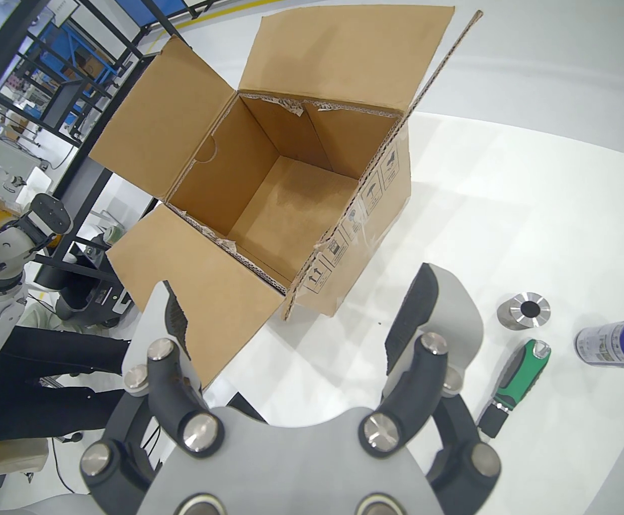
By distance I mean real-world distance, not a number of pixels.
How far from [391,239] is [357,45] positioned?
0.27m

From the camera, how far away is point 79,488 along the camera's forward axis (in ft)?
3.66

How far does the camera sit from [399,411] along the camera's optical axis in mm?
63

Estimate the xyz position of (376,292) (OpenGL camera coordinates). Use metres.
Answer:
(0.095, -0.058, -0.379)

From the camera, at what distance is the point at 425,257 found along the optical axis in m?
0.37

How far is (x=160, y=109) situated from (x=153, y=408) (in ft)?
1.47

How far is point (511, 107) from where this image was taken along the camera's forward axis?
107.3cm

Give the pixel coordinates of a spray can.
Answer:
(606, 342)

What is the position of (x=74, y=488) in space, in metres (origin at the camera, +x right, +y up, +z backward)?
(-1.276, -1.252, -1.120)

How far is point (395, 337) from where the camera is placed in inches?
3.71

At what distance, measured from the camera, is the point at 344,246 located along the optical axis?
293 millimetres

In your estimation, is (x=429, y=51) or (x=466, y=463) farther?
(x=429, y=51)

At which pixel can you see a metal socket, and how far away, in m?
(524,310), 0.262 m

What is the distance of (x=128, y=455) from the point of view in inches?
2.46

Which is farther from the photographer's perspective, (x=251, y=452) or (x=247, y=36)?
(x=247, y=36)

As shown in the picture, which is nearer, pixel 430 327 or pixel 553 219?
pixel 430 327

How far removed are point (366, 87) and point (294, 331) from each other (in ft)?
1.19

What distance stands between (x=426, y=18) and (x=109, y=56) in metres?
4.23

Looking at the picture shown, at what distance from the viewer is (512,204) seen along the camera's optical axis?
1.126 ft
